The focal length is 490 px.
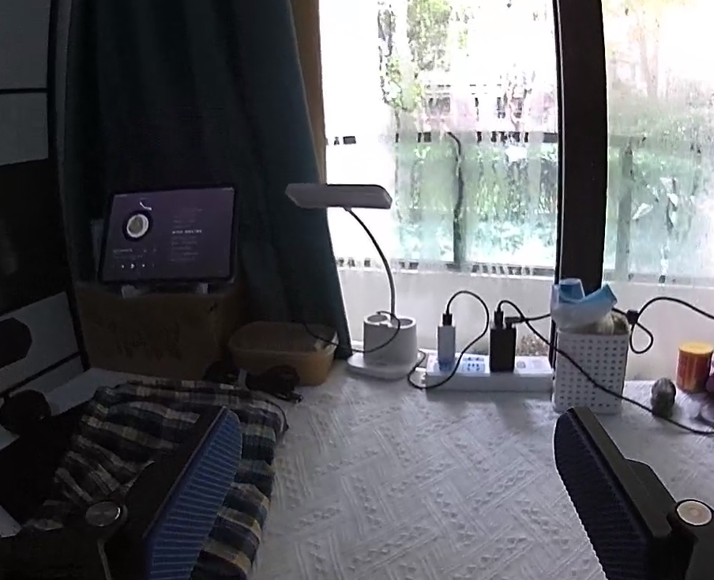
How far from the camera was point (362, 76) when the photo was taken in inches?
29.65

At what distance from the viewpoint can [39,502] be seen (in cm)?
40.8

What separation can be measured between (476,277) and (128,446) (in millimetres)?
576

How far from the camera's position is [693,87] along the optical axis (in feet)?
1.758

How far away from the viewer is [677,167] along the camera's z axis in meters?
0.582

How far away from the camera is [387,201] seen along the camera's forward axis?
1.985ft

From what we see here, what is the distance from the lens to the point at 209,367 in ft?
2.327

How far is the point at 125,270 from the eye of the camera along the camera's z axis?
739 millimetres

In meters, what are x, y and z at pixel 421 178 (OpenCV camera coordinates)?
(0.103, -0.181, 0.769)

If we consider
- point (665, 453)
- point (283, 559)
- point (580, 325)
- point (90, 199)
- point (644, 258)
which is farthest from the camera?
point (90, 199)

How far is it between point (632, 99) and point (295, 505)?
2.246ft

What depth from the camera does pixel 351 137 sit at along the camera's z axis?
788 mm

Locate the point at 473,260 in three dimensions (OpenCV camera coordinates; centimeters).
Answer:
(18.9, -4.8, 77.7)

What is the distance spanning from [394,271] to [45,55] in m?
0.759

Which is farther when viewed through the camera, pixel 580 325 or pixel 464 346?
pixel 464 346

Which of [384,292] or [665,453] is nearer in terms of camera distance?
[665,453]

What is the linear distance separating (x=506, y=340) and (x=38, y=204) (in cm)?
81.3

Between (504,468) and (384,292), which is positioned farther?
(384,292)

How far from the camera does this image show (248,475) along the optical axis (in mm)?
472

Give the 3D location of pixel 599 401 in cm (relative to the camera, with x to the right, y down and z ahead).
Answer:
(31.5, 14.7, 56.9)

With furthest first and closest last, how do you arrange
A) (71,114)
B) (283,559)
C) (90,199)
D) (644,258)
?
(90,199) > (71,114) > (644,258) > (283,559)

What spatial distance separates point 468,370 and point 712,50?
24.09 inches

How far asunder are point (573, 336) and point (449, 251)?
278 mm
